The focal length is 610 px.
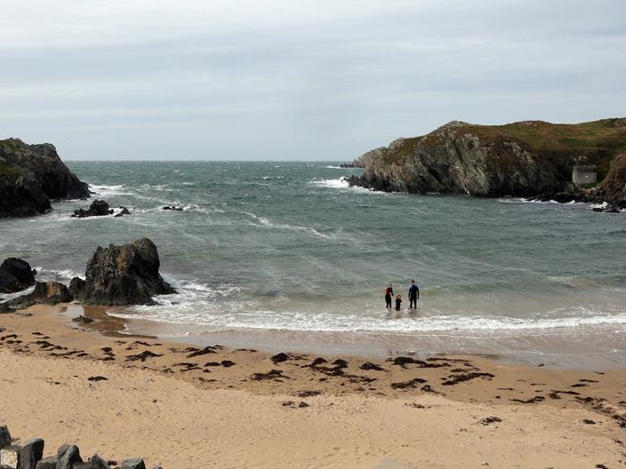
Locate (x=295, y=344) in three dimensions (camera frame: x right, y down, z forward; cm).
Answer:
(-69, 445, 2466)

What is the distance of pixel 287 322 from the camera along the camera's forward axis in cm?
2795

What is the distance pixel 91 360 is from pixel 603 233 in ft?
160

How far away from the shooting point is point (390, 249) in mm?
48041

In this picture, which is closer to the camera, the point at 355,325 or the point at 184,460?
the point at 184,460

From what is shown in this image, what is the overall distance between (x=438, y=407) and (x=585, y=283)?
21.6m

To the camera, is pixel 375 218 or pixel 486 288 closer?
pixel 486 288

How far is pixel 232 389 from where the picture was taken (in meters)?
19.0

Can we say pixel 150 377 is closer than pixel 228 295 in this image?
Yes

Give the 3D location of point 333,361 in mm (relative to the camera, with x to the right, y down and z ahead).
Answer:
(736, 4618, 22118)

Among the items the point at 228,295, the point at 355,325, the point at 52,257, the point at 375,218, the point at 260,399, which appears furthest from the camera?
the point at 375,218

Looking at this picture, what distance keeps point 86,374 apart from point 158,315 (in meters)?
9.15

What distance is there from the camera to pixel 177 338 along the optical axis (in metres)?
25.5

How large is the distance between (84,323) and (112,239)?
2550 centimetres

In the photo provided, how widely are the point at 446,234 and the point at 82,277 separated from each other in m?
31.7

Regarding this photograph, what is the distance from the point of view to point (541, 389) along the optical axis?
19042 millimetres

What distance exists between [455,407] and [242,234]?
40941mm

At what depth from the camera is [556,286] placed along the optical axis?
34331 millimetres

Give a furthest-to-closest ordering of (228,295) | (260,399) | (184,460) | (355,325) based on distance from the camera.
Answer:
(228,295)
(355,325)
(260,399)
(184,460)

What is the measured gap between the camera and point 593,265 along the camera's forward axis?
40.6m

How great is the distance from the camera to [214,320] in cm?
2849

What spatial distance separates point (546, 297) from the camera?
1261 inches

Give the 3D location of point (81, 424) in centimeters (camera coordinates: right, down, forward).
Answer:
(-592, 486, 1590)
